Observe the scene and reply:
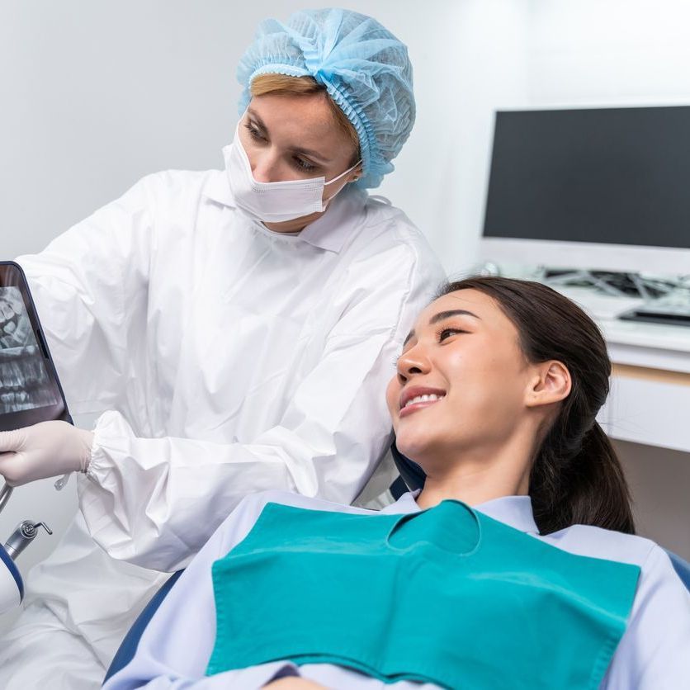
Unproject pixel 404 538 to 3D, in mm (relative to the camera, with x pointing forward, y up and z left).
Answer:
(1017, -251, -77)

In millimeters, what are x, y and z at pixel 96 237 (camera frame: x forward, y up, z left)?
(1440, 198, 458)

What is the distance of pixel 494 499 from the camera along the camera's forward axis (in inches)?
45.1

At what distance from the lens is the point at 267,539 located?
3.48ft

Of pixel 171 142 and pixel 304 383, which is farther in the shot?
pixel 171 142

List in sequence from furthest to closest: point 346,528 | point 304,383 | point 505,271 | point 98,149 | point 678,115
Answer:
point 505,271 > point 678,115 > point 98,149 > point 304,383 > point 346,528

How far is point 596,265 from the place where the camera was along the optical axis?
2367 mm

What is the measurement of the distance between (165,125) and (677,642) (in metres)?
1.53

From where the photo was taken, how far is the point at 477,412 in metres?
1.16

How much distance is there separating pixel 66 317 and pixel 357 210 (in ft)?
1.92

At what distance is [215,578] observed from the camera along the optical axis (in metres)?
1.00

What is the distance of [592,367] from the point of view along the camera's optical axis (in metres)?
1.32

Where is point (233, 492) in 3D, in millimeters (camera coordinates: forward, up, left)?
(1169, -220, 166)

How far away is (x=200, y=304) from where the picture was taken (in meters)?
1.49

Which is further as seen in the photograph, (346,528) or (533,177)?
(533,177)

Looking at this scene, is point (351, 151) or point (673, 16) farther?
point (673, 16)

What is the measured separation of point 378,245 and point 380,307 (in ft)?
0.54

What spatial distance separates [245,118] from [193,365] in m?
0.46

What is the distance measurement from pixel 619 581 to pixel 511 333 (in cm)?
42

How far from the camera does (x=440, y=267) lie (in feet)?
4.90

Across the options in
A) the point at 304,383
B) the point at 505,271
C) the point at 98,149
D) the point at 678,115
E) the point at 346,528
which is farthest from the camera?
the point at 505,271

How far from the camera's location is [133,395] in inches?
61.8

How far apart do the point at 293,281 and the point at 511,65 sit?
1.70 metres
